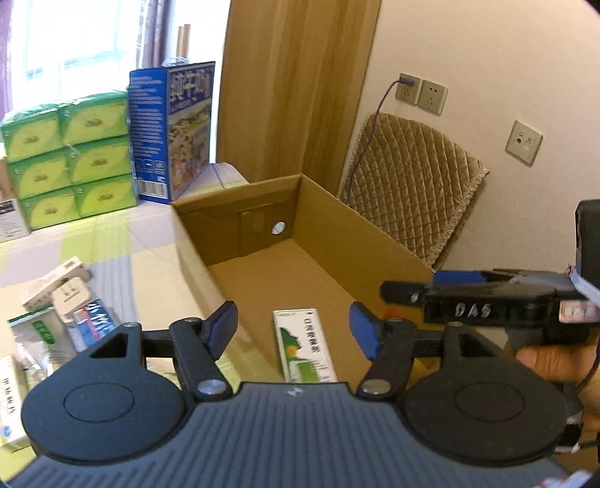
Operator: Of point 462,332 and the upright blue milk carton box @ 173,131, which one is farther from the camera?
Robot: the upright blue milk carton box @ 173,131
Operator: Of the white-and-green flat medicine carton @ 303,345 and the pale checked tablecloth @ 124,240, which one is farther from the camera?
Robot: the pale checked tablecloth
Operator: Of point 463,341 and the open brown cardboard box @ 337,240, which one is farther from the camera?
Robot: the open brown cardboard box @ 337,240
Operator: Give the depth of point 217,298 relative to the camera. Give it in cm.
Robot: 23.8 cm
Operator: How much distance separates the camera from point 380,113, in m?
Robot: 0.769 m
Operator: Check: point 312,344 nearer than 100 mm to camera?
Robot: nope
